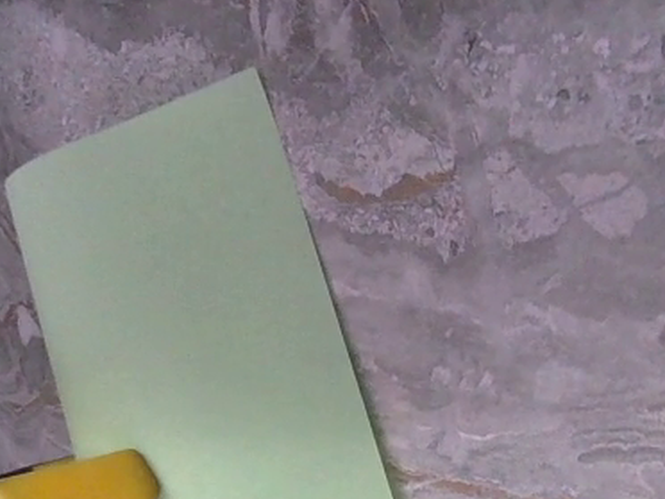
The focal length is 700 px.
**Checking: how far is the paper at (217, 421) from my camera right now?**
Somewhere near 20.3 centimetres.

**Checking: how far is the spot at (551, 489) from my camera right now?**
Somewhere near 15.1 centimetres.

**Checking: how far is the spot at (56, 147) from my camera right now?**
Somewhere near 26.2 centimetres.

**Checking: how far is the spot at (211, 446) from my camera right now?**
Somewhere near 20.5 centimetres.

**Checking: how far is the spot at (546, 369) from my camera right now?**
Somewhere near 14.8 centimetres.

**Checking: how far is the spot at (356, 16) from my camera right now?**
Somewhere near 16.6 centimetres.

